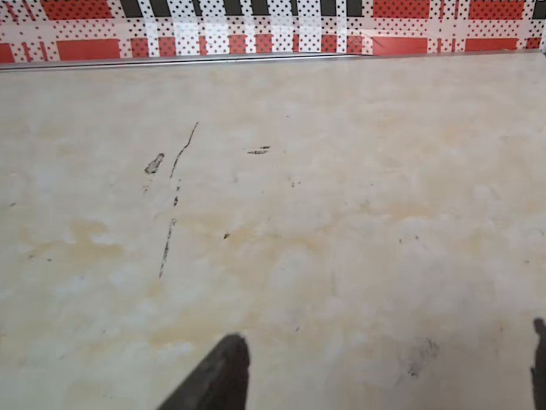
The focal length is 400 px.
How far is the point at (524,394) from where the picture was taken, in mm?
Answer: Roughly 183 mm.
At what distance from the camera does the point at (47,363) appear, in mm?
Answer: Roughly 255 mm.
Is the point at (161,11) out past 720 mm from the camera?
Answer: No.
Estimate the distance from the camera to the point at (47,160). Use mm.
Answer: Roughly 393 mm.
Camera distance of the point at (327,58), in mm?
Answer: Roughly 452 mm.
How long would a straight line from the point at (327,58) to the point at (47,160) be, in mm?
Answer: Roughly 273 mm.
